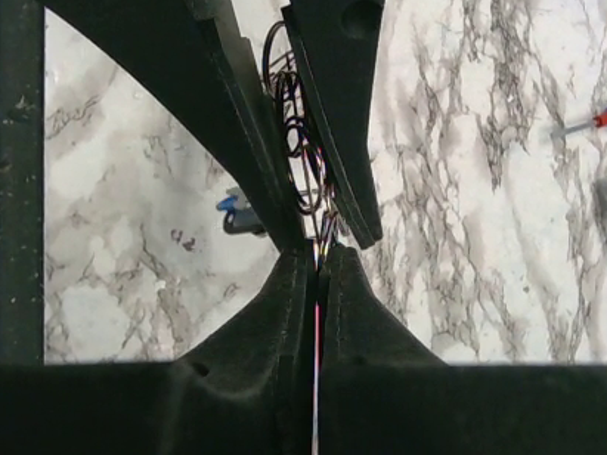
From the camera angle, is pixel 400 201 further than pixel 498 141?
No

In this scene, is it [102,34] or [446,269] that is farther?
[446,269]

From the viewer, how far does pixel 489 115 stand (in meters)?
0.525

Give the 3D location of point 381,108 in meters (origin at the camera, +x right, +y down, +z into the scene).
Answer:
(0.066, -0.100, 0.480)

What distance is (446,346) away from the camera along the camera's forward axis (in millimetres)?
518

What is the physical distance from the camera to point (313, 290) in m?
0.112

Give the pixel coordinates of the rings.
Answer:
[296,118]

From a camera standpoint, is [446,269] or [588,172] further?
[588,172]

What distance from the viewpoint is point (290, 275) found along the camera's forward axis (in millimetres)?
116

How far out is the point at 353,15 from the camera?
103 millimetres

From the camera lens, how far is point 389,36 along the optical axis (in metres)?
0.479

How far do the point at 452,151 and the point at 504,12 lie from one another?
150 millimetres

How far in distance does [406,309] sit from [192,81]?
41.6cm

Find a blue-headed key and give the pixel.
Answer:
(238,211)

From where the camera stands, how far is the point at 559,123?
0.562 metres

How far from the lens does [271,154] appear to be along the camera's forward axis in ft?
0.446

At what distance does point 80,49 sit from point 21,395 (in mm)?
398

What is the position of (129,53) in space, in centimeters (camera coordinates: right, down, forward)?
(-3.0, -3.0, 10.0)

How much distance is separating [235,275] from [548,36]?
39.0cm
